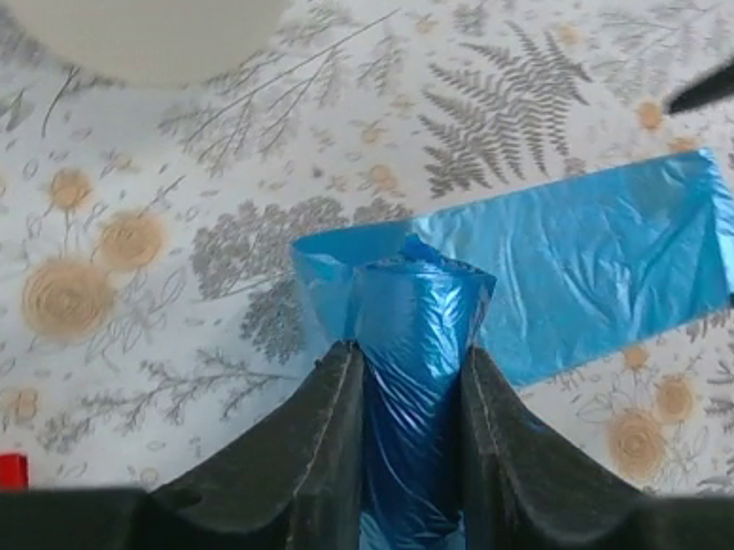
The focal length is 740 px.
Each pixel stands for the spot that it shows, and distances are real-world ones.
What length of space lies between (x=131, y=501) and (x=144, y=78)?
1.278ft

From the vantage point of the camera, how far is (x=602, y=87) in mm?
499

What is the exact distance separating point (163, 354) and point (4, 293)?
0.077 m

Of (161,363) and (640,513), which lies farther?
(161,363)

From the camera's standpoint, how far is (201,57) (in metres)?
0.383

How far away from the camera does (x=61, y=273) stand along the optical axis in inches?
14.40

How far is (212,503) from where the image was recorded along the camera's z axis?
0.240 feet

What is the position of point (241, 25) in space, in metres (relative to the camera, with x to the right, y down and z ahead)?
(-0.061, -0.122, 0.368)

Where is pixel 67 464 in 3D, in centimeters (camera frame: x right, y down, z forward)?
(-13.5, 8.6, 34.5)

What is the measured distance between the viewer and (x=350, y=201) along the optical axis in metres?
0.421

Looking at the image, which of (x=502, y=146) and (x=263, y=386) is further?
(x=502, y=146)

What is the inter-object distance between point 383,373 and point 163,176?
0.293 meters

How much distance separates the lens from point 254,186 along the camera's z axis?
406 mm

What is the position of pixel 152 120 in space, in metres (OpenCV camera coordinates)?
(-0.112, -0.082, 0.398)

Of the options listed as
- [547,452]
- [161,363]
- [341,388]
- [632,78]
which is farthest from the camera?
[632,78]

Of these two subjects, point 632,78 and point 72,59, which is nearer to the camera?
point 72,59

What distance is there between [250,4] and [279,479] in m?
0.314

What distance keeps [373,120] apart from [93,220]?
0.165 meters

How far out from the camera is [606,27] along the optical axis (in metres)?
0.515

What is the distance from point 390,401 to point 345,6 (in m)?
0.374

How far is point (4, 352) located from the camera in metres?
0.349

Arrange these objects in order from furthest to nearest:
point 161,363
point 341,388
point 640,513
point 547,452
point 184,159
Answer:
point 184,159, point 161,363, point 341,388, point 547,452, point 640,513

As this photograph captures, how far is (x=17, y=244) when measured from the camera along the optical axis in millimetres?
363
